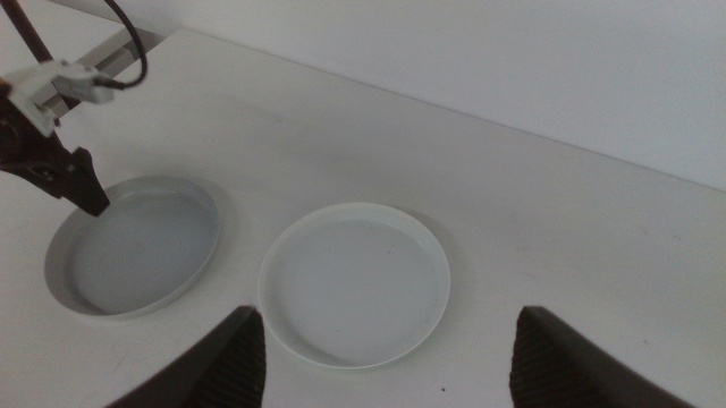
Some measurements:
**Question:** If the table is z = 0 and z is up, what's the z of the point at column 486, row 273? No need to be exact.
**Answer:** It's 0 cm up.

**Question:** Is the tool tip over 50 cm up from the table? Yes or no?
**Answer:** no

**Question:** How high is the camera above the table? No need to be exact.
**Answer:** It's 46 cm up.

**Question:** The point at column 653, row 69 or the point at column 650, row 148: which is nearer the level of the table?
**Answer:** It's the point at column 650, row 148.

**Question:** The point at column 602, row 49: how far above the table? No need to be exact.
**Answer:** Its height is 12 cm.

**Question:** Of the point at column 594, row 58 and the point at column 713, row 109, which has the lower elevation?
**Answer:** It's the point at column 713, row 109.

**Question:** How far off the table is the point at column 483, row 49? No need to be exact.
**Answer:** It's 10 cm up.

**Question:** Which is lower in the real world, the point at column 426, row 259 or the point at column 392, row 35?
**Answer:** It's the point at column 426, row 259.

